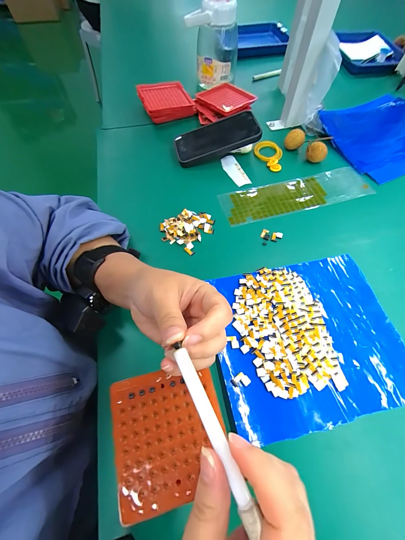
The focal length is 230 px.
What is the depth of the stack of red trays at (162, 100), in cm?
49.9
